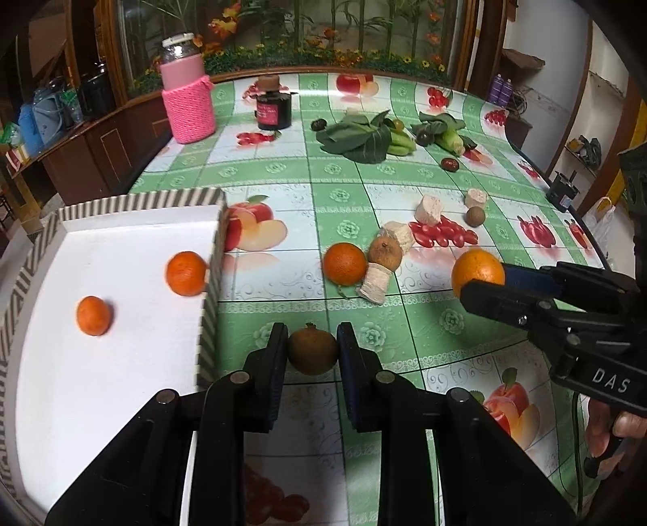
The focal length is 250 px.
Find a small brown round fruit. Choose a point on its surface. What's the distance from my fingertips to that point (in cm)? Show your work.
Where the fingertips would meet: pixel (311, 330), depth ≈ 13.1 cm
Small brown round fruit: pixel (312, 348), depth ≈ 10.5 cm
Ahead = object depth − fingertip depth = 10.5 − 13.1 = -2.6 cm
Right of the fingertips ≈ 0.1 cm
Down from the fingertips ≈ 0.2 cm
Total distance = √(ahead² + right² + down²) = √((-2.6)² + 0.1² + 0.2²) = 2.6 cm
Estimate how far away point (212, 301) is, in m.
0.15
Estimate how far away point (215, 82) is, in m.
0.83
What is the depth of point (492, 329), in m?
0.16
